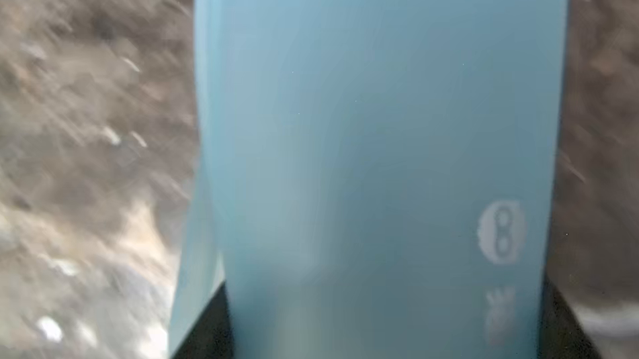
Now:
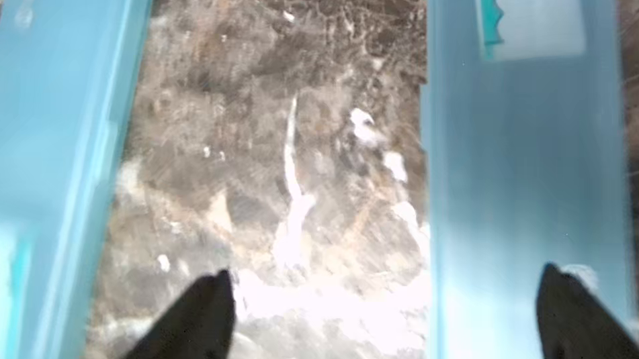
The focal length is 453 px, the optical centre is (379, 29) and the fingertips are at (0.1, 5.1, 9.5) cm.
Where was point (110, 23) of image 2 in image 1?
out of view
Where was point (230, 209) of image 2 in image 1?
[160, 224]
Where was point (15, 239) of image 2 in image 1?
out of view
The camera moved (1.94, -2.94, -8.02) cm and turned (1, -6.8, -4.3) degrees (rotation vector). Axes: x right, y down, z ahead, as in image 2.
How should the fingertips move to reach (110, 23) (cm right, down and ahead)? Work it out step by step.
Same point in image 1: out of view, so can't triangulate
Depth by eye ≈ 22.0 cm
Right of the camera = (x - centre x) · depth / focal length = (110 - 379) · 22.0 / 453 = -13.1 cm
Down from the camera = (y - centre y) · depth / focal length = (23 - 29) · 22.0 / 453 = -0.3 cm
Offset = (right, down, depth) - fingertips = (-13.1, -0.3, 22.0) - (0.1, 5.1, 9.5) = (-13.2, -5.4, 12.5) cm
Between the fingers? no
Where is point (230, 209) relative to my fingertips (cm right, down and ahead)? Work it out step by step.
Same point in image 1: (160, 224)
Lens distortion: small
Without the rotation = (160, 224) rotated by (-1, 6.8, 4.3) degrees = (208, 209)
Shift in x = 208 - 230 = -22 px
Pixels from centre = 208 - 379 = -171 px
Depth = (focal length · move right - pixels from centre · move ahead) / shift = (453 · 1.94 - (-171) · (-8.02)) / (-22) = (878.82 - 1371.42) / (-22) = -492.6 / (-22) = 22.4 cm
Right of the camera ≈ -7.3 cm
Down from the camera ≈ 8.3 cm
Offset = (right, down, depth) - fingertips = (-7.3, 8.3, 22.4) - (0.1, 5.1, 9.5) = (-7.4, 3.2, 12.9) cm
Between the fingers? no
